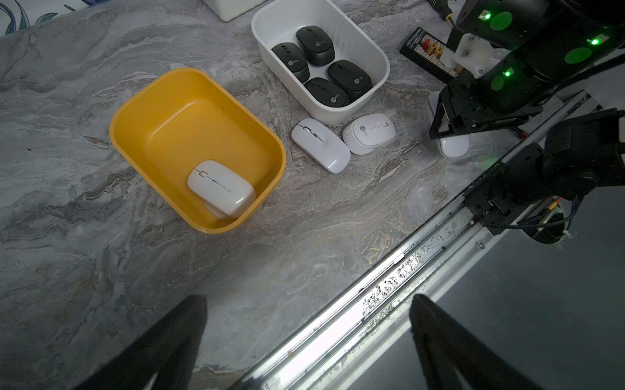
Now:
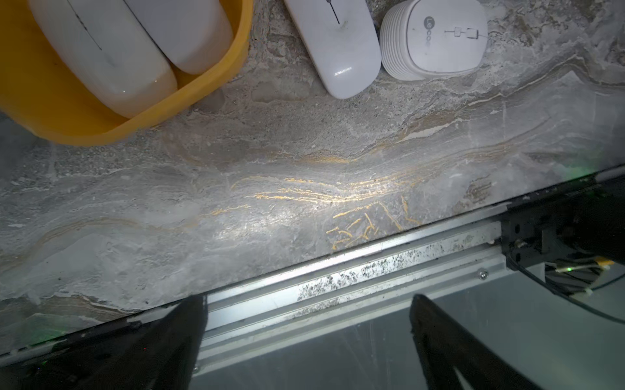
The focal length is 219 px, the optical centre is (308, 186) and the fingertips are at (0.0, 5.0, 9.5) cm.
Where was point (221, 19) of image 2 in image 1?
[272, 160]
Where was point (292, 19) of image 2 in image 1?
[302, 149]
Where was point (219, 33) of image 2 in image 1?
[273, 166]
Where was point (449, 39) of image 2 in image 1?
[375, 130]
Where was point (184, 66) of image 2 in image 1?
[258, 186]
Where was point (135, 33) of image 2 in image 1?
[237, 178]
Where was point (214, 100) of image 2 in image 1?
[273, 198]
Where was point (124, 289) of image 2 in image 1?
[237, 349]
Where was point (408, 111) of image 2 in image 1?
[375, 167]
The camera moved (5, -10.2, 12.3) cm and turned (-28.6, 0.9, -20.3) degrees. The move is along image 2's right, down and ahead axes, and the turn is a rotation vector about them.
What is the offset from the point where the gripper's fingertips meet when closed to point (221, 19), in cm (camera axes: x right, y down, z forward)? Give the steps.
In image 1: (272, 160)
Lens distortion: small
With the camera's turn undone = (272, 160) rotated by (28.6, -0.9, 20.3) degrees = (296, 17)
Disparity in x = 296 - 221 = 75 px
Pixels from centre = 296 - 308 = -12 px
Depth = (focal length × move right - pixels from centre × move ahead) / disparity = (219 × 5 - (-12) × 12.3) / 75 = (1095 - (-147.6)) / 75 = 1242.6 / 75 = 16.6 cm
Right of the camera ≈ -6.6 cm
Down from the camera ≈ -11.9 cm
Offset = (right, down, depth) - fingertips = (-6.6, -11.9, 16.6) - (0.0, 5.0, 9.5) = (-6.6, -16.9, 7.1) cm
If I closed now, would that point be between the fingertips? no
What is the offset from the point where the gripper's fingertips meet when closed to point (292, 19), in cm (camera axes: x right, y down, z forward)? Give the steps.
In image 1: (302, 149)
Lens distortion: small
With the camera's turn undone = (302, 149) rotated by (28.6, -0.9, 20.3) degrees = (336, 16)
Disparity in x = 336 - 292 = 44 px
Pixels from centre = 336 - 308 = 28 px
Depth = (focal length × move right - pixels from centre × move ahead) / disparity = (219 × 5 - 28 × 12.3) / 44 = (1095 - 344.4) / 44 = 750.6 / 44 = 17.1 cm
Right of the camera ≈ -1.3 cm
Down from the camera ≈ -12.2 cm
Offset = (right, down, depth) - fingertips = (-1.3, -12.2, 17.1) - (0.0, 5.0, 9.5) = (-1.3, -17.2, 7.6) cm
If I closed now, would that point be between the fingertips? no
